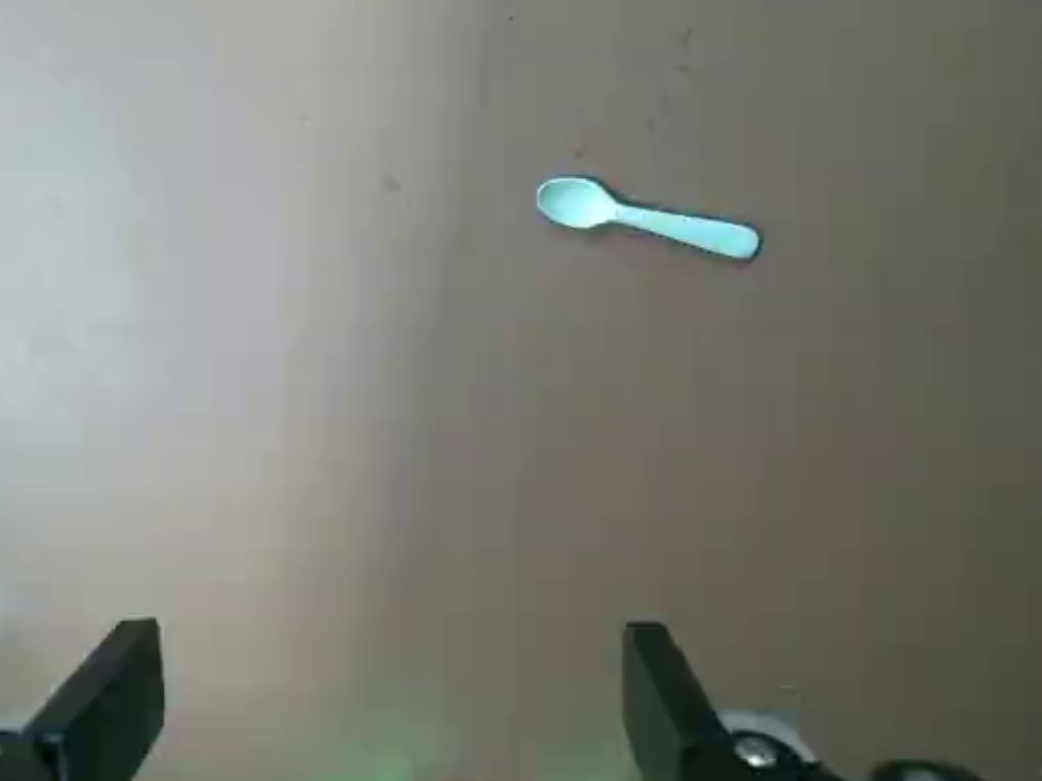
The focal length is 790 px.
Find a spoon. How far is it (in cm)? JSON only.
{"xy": [576, 201], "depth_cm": 54.8}
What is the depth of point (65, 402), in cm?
61.0
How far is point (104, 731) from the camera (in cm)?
11.6
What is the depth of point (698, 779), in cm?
9.2
